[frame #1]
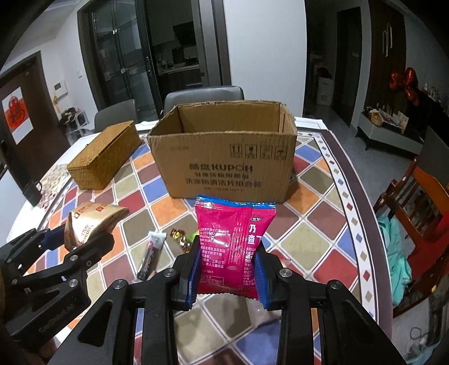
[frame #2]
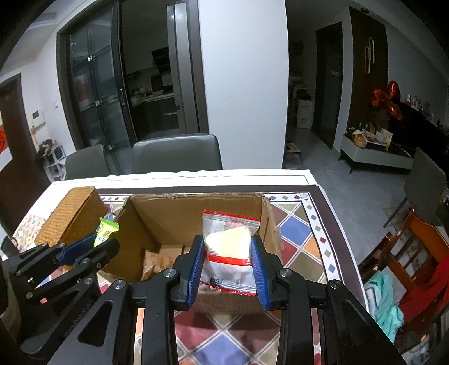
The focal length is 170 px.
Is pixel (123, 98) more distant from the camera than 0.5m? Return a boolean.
true
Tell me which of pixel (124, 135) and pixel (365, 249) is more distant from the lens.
I'd go with pixel (124, 135).
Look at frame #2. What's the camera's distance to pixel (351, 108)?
1.563m from the camera.
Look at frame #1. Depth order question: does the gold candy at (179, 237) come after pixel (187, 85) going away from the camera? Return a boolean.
false
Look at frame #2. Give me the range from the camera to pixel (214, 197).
It's about 0.257m away.
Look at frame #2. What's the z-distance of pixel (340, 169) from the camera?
It's about 1.877m away.
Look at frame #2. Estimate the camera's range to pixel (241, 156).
It's roughly 1.376m from the lens.
